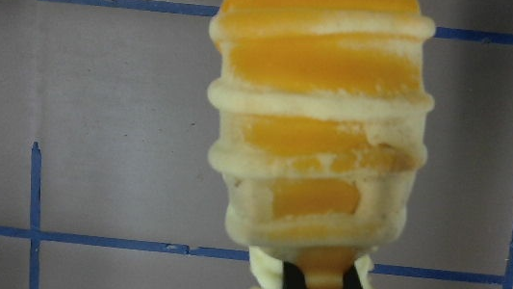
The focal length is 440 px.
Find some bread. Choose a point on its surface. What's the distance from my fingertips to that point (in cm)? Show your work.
Where the fingertips would meet: pixel (316, 277), depth ≈ 16.0 cm
Bread: pixel (320, 121), depth ≈ 13.9 cm
Ahead = object depth − fingertip depth = 13.9 − 16.0 = -2.1 cm
Right of the fingertips ≈ 0.0 cm
Down from the fingertips ≈ -5.6 cm
Straight-line distance = √(ahead² + right² + down²) = √((-2.1)² + 0.0² + (-5.6)²) = 6.0 cm
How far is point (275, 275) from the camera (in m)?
0.152
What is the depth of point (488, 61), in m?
0.424
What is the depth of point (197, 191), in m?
0.445
